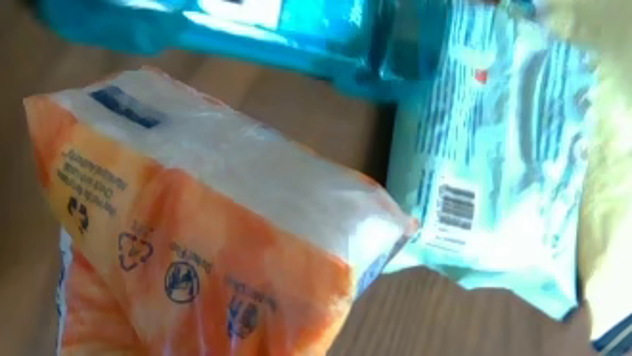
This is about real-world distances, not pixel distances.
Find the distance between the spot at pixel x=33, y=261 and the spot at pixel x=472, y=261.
14.9 centimeters
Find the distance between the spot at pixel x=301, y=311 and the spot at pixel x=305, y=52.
13.9 centimeters
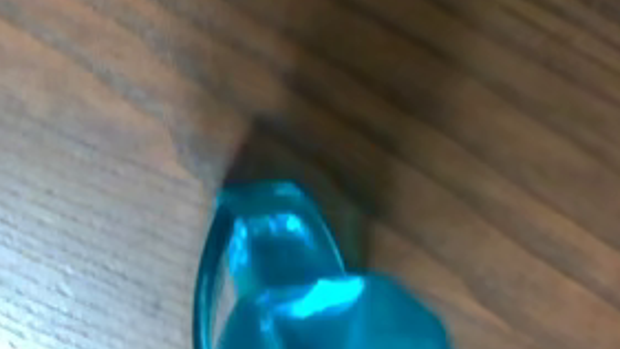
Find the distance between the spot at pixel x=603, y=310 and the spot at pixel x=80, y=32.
16.6 centimeters
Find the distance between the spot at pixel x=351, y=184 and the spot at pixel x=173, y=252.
5.3 centimeters
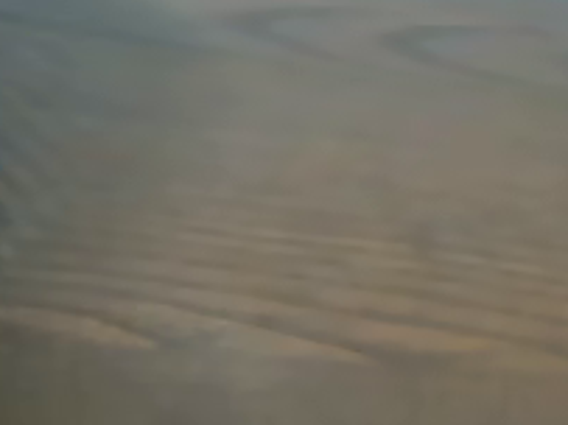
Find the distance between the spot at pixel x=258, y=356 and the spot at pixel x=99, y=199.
10.6 centimeters
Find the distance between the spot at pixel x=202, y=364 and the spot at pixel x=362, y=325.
6.1 centimeters
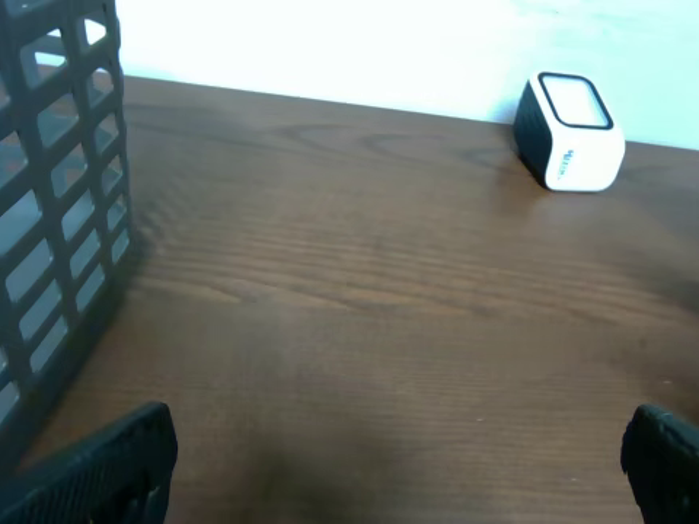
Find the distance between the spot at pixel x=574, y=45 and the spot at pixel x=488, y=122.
13.4 centimeters
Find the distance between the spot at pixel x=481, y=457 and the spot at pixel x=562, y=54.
50.5 centimeters
